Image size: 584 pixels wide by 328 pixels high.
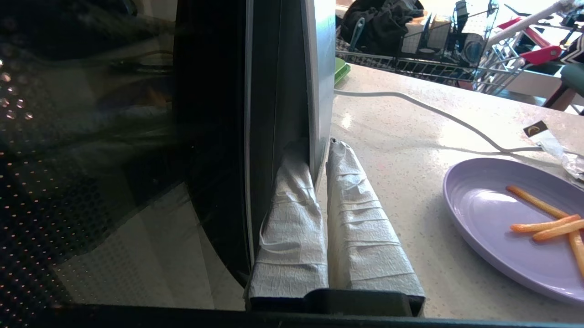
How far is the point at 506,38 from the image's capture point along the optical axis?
3.620ft

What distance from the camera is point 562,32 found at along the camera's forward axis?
2.018 meters

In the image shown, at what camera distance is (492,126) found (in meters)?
0.524

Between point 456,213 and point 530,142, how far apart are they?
311mm

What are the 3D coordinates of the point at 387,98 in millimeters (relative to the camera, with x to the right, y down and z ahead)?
(183, -127, 563)

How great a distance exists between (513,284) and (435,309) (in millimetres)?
95

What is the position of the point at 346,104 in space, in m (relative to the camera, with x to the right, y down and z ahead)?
(0.099, -0.109, 0.530)

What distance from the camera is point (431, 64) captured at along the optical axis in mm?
1056

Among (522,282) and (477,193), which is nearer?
(522,282)

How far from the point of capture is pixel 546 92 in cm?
240.1

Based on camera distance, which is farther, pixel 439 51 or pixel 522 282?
pixel 439 51

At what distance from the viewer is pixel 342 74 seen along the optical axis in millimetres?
583

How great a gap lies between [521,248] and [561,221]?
78mm

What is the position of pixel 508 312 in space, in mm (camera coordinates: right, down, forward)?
(189, 129, 253)

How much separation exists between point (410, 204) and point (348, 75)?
36.6cm

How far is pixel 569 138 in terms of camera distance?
51.8cm

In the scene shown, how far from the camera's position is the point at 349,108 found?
0.515 metres

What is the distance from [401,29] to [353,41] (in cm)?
17.1

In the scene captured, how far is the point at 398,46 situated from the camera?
1.068 metres

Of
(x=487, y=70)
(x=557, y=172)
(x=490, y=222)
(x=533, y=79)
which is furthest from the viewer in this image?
(x=533, y=79)

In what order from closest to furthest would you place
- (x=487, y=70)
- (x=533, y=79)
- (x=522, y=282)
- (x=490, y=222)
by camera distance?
1. (x=522, y=282)
2. (x=490, y=222)
3. (x=487, y=70)
4. (x=533, y=79)

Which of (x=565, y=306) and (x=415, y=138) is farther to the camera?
(x=415, y=138)

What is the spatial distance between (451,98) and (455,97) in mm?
19
